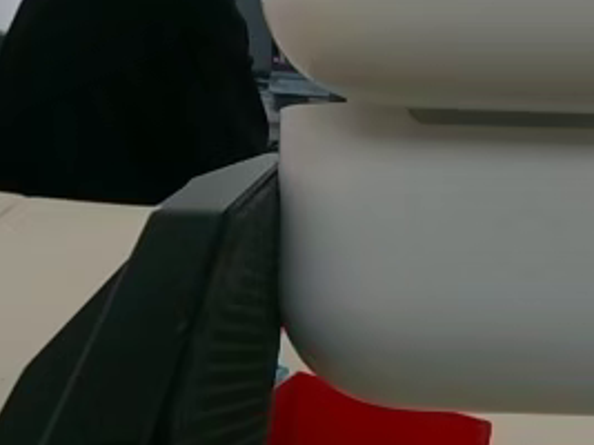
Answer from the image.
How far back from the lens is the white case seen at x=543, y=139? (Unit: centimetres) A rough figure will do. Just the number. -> 8
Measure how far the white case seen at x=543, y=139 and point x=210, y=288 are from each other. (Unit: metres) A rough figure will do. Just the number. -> 0.03
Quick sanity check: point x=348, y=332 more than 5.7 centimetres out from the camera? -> Yes.
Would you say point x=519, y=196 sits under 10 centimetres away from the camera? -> Yes.
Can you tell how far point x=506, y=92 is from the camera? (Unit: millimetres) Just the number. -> 77
